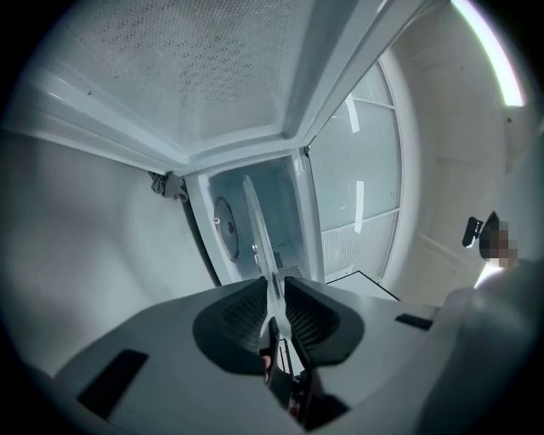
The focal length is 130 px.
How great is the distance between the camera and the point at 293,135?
150 millimetres

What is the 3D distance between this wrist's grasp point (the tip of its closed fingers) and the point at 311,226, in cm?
16.5

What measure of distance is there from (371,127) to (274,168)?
115.8 cm

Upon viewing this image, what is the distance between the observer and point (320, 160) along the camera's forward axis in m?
0.891

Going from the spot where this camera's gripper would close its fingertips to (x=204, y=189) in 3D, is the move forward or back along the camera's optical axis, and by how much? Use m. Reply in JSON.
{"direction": "forward", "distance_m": 0.119}

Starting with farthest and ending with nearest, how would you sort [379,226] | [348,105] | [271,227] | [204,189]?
[379,226] > [348,105] > [271,227] > [204,189]

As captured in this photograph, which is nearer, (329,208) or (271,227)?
(271,227)

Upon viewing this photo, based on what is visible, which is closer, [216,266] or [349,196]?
[216,266]

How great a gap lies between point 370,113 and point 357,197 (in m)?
0.805

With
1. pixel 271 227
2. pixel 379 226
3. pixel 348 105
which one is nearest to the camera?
pixel 271 227

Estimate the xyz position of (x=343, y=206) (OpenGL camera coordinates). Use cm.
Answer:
(59.4, 8.2, -100.5)

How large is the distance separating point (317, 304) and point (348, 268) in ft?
4.751

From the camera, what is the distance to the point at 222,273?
0.826 ft

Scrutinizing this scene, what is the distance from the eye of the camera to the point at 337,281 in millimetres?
1024

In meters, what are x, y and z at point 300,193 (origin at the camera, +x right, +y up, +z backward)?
(0.052, 0.043, -0.240)

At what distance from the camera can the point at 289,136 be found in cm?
15.4

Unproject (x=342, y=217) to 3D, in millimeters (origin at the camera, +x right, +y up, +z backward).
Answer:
(592, -19, -1031)

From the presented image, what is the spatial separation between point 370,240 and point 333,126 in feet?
3.757

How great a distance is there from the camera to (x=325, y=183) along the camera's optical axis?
94.2cm

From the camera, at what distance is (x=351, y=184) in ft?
3.165

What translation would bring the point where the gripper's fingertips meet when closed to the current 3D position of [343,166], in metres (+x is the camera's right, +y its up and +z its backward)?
(0.556, 0.452, -0.809)

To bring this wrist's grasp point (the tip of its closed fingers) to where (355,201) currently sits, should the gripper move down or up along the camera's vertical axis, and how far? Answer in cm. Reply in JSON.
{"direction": "up", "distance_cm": 17.5}

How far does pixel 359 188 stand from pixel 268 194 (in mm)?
945

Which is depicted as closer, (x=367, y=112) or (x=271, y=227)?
(x=271, y=227)

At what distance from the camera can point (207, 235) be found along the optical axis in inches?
9.20

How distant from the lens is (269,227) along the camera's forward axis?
1.562 ft

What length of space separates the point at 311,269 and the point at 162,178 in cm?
33.3
